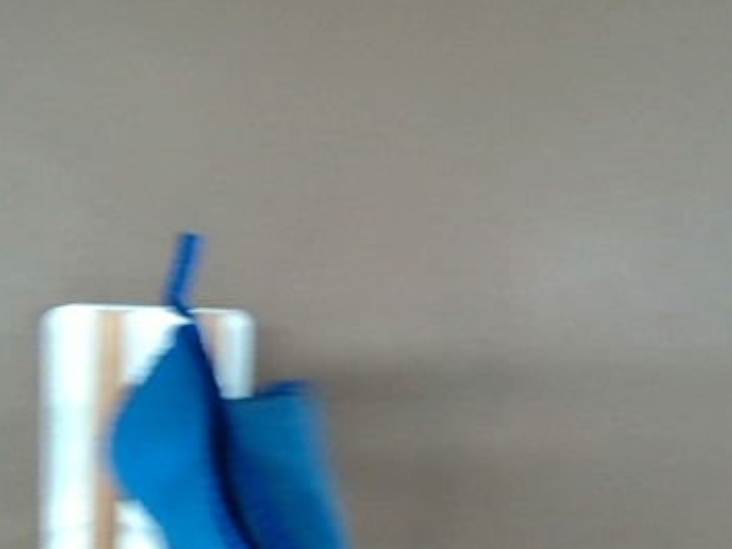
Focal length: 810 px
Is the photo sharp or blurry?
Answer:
It is blurry, especially around the objects at the lower left.
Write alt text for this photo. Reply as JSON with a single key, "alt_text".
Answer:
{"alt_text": "Blurry view of a blue cloth with a loop over a white and tan striped object on a plain greyish-brown surface"}
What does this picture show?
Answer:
A blue cloth with a small loop hangs in front of a white object with tan stripes, against a plain greyish-brown surface.
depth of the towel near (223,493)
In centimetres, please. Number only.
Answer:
18
